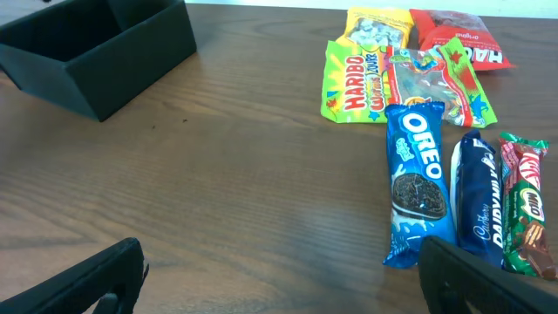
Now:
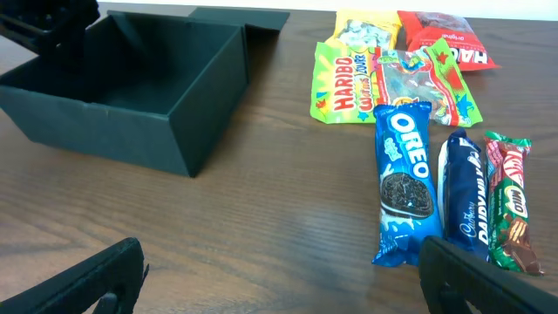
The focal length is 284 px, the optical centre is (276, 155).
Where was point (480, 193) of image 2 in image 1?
[495, 195]
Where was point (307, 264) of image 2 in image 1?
[317, 264]
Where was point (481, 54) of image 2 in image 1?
[496, 53]
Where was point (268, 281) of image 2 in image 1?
[277, 280]
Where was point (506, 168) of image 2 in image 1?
[522, 170]
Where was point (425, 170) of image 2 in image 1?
[437, 171]
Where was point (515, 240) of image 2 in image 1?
[531, 244]
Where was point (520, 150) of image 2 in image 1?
[537, 152]
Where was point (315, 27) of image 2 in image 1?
[325, 26]
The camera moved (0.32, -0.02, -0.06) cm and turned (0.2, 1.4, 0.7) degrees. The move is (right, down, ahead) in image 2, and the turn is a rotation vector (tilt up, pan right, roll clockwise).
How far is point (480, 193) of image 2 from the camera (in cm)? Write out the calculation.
In image 1: (495, 195)
Lens distortion: small
With the camera's turn undone = (495, 195) rotated by (-0.2, -1.4, -0.7) degrees = (485, 193)
Shift in x = 485 - 480 = 5 px, too small to triangulate
Depth ≈ 23.1 cm
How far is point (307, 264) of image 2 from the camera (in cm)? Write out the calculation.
In image 1: (317, 264)
Lens distortion: small
With the camera's turn undone = (317, 264) rotated by (-0.2, -1.4, -0.7) degrees = (311, 264)
Shift in x = 311 - 307 = 4 px, too small to triangulate
Depth ≈ 22.3 cm
